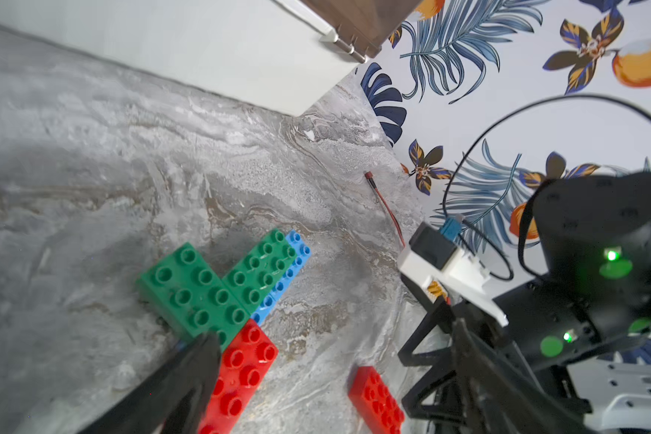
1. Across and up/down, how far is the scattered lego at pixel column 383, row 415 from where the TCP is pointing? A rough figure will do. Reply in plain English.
Lining the jaws up with the scattered lego at pixel column 383, row 415 requires a translation of 2 inches to the right and 8 inches down.
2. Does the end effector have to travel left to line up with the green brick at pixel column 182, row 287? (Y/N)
Y
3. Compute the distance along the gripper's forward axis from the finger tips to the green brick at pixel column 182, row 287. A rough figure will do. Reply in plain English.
The remaining forward travel before the fingers are even with the green brick at pixel column 182, row 287 is 2 inches.
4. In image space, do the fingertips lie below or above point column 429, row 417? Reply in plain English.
The fingertips appear above point column 429, row 417 in the camera image.
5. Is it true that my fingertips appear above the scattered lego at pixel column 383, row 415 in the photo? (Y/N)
Y.
